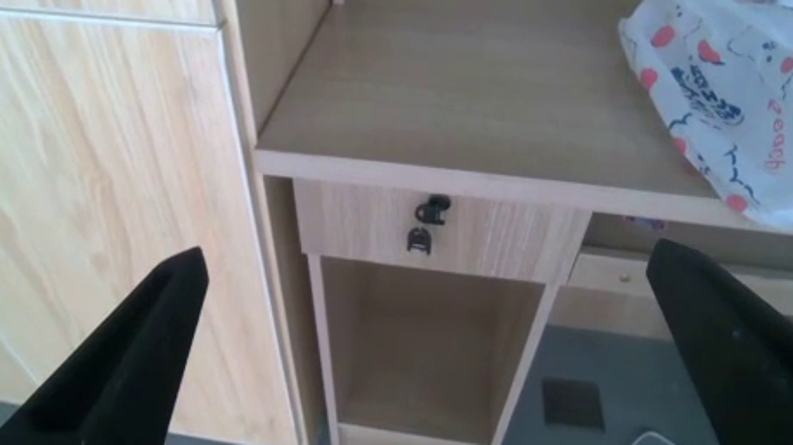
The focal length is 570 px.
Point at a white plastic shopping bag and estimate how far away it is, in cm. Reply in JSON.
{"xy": [785, 87], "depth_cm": 43.5}
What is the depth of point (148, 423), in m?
0.101
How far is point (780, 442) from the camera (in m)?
0.088
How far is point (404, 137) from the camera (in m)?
0.557
